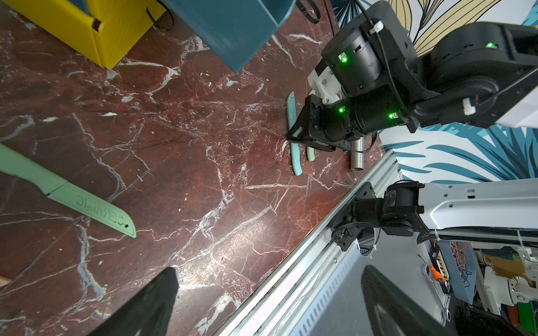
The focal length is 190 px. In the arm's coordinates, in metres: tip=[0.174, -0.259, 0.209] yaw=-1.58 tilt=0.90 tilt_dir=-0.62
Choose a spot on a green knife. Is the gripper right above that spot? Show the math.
Green knife: at (101, 215)
Going straight down, the gripper lands at: (181, 236)
Gap right in the picture ≈ -0.085 m
Gap up in the picture ≈ 0.026 m
Picture right, in the arm's axes = (cos(yaw), sin(yaw)) = (cos(-1.58), sin(-1.58)) = (-0.009, -1.000)
Picture up, in the arm's axes = (-sin(yaw), cos(yaw)) = (1.000, -0.009)
Move = gap right · picture right + gap up · picture up = -0.085 · (-0.009, -1.000) + 0.026 · (1.000, -0.009) = (0.027, 0.085) m
Goal = tip + move = (0.174, -0.259) + (0.027, 0.085) = (0.201, -0.174) m
Length of the move = √(0.027² + 0.085²) = 0.089 m
Lined up (within 0.02 m)? 0.089 ≥ 0.02, so no
